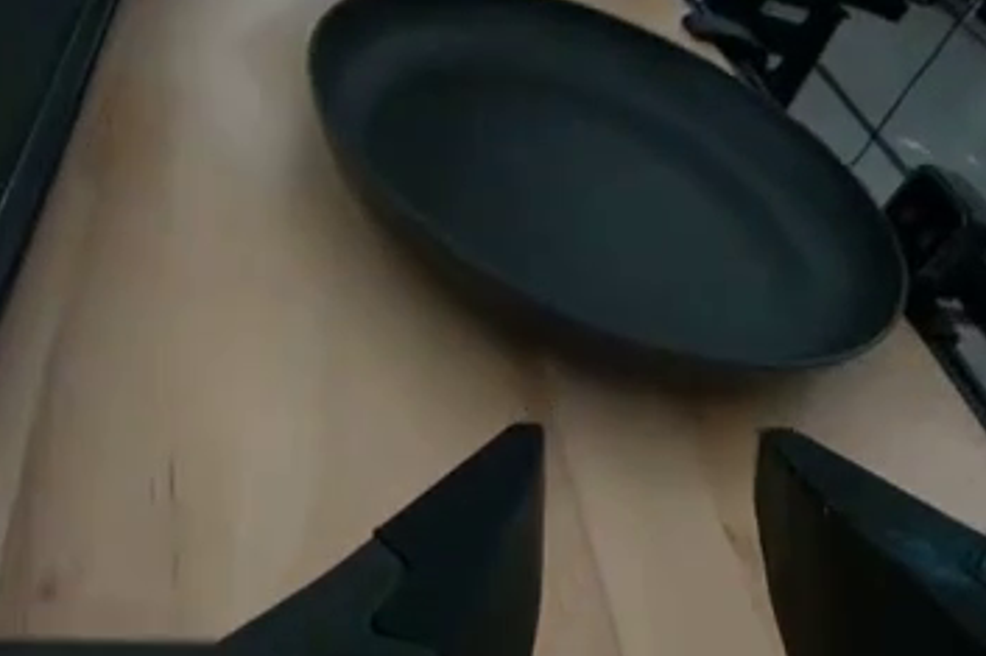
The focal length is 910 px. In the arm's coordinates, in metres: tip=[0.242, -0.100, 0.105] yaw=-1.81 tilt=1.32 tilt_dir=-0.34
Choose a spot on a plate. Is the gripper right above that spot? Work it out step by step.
Plate: at (601, 171)
Spot straight below the gripper: below the image
Gap right in the image ≈ 0.037 m
Gap up in the image ≈ 0.287 m
Image right, in the arm's axes = (cos(yaw), sin(yaw)) = (cos(-1.81), sin(-1.81)) = (-0.237, -0.972)
Image up, in the arm's axes = (-sin(yaw), cos(yaw)) = (0.972, -0.237)
Move = gap right × image right + gap up × image up = 0.037 × (-0.237, -0.972) + 0.287 × (0.972, -0.237) = (0.270, -0.104) m
Goal = tip + move = (0.242, -0.100) + (0.270, -0.104) = (0.512, -0.204) m
Distance to move = √(0.270² + (-0.104)²) = 0.289 m
Lined up (within 0.02 m)? 0.289 ≥ 0.02, so no
